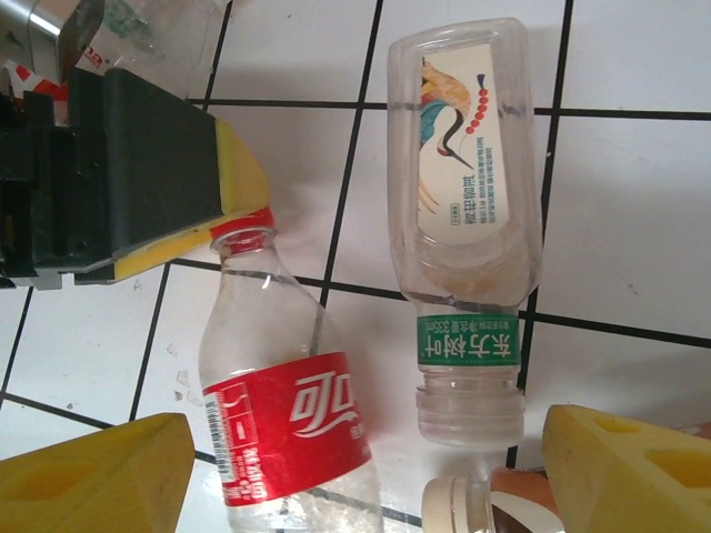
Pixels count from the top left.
Which side would I find the red-labelled bottle at 292,454 on relative to my fingers, left or right? Answer: Left.
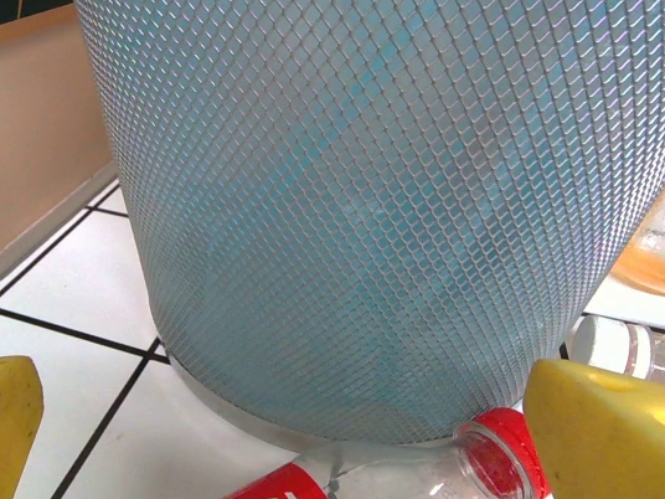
Which side would I find the red cap at 505,423 on relative to my fingers, left or right? Answer: Right.
